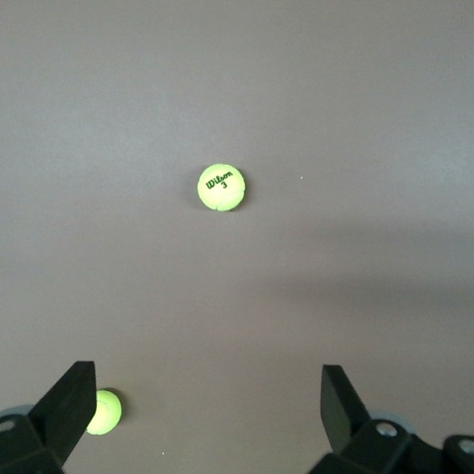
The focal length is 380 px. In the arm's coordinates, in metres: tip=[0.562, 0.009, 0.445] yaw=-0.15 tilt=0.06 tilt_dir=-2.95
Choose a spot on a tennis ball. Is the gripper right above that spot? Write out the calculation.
Tennis ball: at (222, 183)
Spot straight below the gripper: (242, 250)
Error right in the picture ≈ -0.024 m
Error up in the picture ≈ 0.103 m
Picture right, in the arm's axes = (cos(yaw), sin(yaw)) = (cos(-0.15), sin(-0.15)) = (0.989, -0.149)
Picture up, in the arm's axes = (-sin(yaw), cos(yaw)) = (0.149, 0.989)
Move = error right × picture right + error up × picture up = -0.024 × (0.989, -0.149) + 0.103 × (0.149, 0.989) = (-0.008, 0.105) m
Target = tip + move = (0.562, 0.009) + (-0.008, 0.105) = (0.554, 0.114) m
Length of the move = √((-0.008)² + 0.105²) = 0.105 m
Lined up (within 0.02 m)? 0.105 ≥ 0.02, so no
